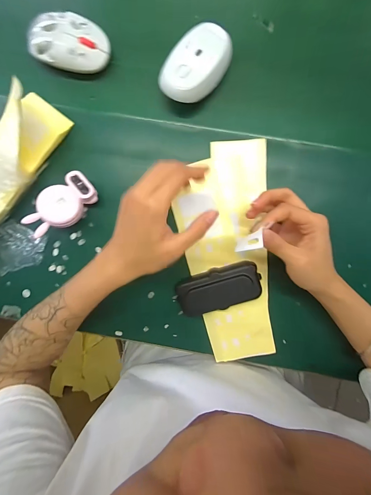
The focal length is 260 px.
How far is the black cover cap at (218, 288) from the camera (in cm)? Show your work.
Edge pixels: (178, 303), (260, 275)
True size ≈ 11.1 cm
Apparent size = √((260 - 178)² + (303 - 275)²) = 87 px
Distance from the camera = focal length · true size / apparent size = 260 · 11.1 / 87 = 33.2 cm
